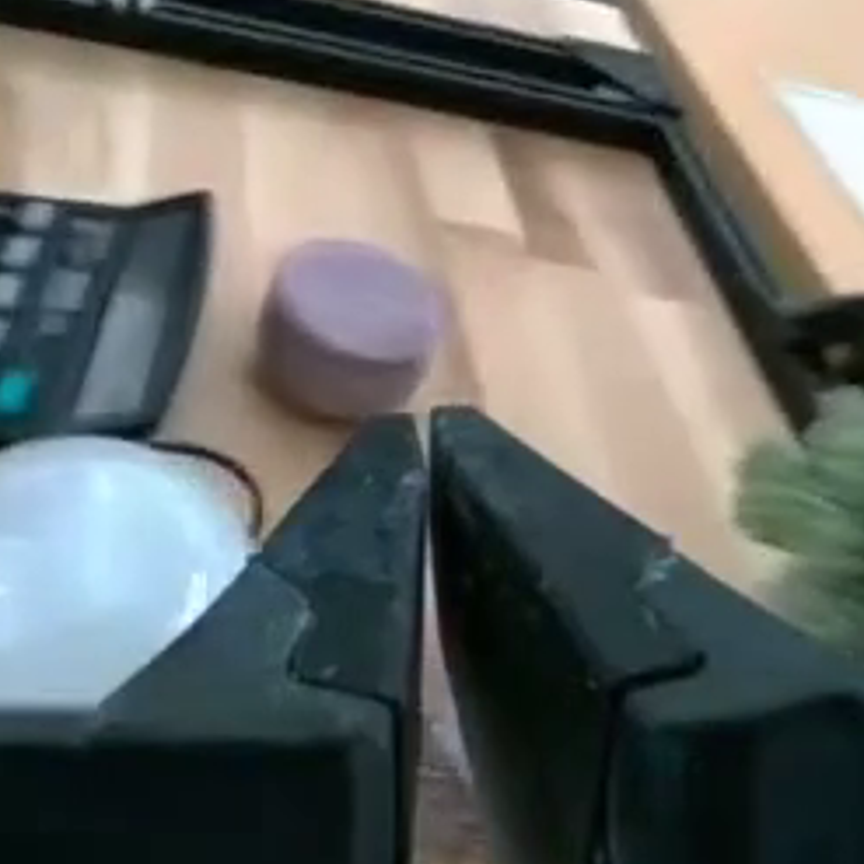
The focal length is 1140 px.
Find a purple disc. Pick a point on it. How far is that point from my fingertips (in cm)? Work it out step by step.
Where the fingertips would meet: at (422, 482), depth ≈ 10.9 cm
Purple disc: at (355, 306), depth ≈ 39.0 cm
Ahead = object depth - fingertip depth = 39.0 - 10.9 = 28.1 cm
Right of the fingertips ≈ 0.4 cm
Down from the fingertips ≈ -1.3 cm
Distance = sqrt(ahead^2 + right^2 + down^2) = sqrt(28.1^2 + 0.4^2 + (-1.3)^2) = 28.1 cm
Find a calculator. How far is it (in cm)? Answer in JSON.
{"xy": [5, 302], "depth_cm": 36.1}
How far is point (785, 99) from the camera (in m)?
0.74
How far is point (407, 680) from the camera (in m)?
0.06
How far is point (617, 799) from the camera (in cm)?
6.2
